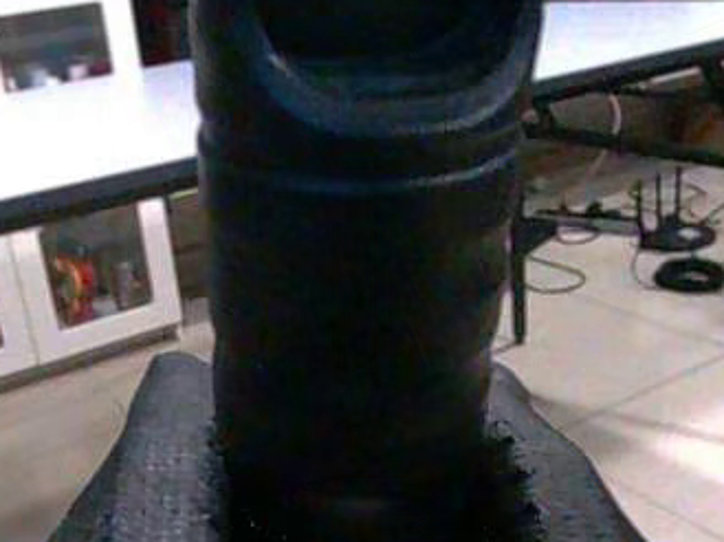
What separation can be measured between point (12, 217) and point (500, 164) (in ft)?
2.26

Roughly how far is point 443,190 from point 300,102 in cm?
1.2

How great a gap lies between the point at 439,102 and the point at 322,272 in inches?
0.55

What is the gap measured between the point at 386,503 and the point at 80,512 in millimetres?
25

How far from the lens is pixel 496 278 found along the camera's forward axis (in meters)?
0.07

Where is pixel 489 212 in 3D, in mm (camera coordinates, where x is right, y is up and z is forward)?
(9, 4, 66)

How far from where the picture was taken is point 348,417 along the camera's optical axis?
0.07 metres

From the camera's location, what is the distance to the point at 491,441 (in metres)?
0.08

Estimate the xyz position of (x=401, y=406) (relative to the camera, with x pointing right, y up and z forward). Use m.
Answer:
(0.003, -0.010, 0.068)

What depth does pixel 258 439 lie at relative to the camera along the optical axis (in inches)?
2.81

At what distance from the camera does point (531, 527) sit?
72mm

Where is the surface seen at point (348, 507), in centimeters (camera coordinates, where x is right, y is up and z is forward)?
(-0.1, -1.9, 7.2)

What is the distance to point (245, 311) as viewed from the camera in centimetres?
6.7

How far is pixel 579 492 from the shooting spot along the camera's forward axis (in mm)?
77

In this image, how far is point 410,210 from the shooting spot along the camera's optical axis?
6.2 cm

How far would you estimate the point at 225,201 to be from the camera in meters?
0.06
